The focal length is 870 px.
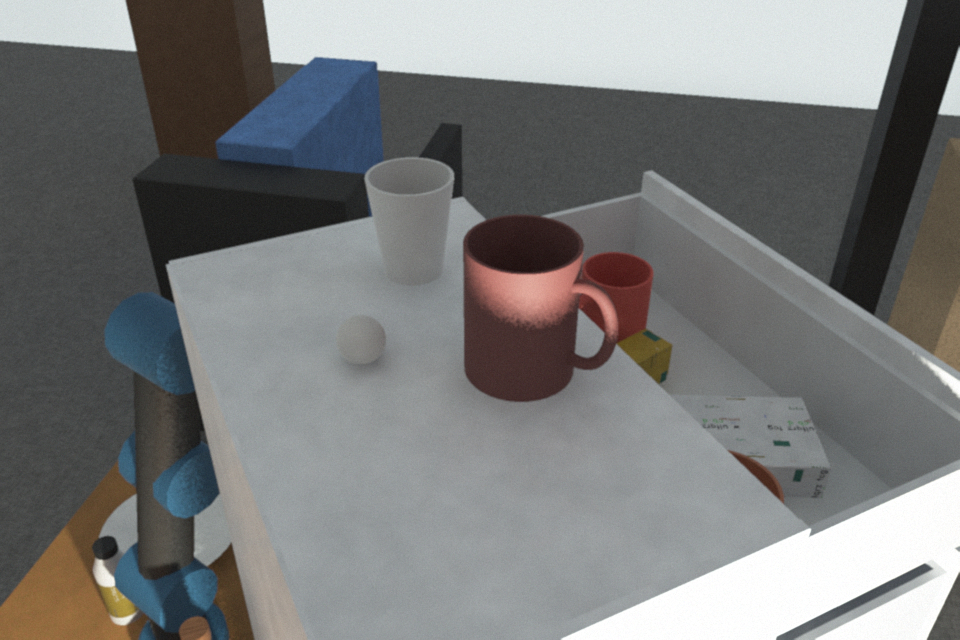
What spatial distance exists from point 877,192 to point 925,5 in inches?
21.93

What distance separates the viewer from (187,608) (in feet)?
3.502

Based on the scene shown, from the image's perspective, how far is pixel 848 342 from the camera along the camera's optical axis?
793 mm

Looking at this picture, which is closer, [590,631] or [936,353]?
[590,631]

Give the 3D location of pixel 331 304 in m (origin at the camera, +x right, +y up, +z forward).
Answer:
(-0.133, 0.014, 0.775)

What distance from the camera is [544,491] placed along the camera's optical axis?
589 millimetres

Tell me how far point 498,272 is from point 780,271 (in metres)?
0.384

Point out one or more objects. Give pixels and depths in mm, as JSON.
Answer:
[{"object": "cup", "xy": [411, 217], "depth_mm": 751}]

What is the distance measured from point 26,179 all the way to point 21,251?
74.7 cm

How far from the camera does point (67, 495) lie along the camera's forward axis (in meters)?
2.523

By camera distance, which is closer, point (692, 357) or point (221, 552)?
point (692, 357)

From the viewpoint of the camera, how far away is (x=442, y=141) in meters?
3.234

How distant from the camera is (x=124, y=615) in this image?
1185 mm

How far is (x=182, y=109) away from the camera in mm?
3892

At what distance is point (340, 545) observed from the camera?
550mm

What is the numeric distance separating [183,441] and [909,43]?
7.550ft

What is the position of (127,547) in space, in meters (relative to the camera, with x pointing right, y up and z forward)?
(-0.527, -0.340, 1.298)

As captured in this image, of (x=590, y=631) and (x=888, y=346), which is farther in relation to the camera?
(x=888, y=346)
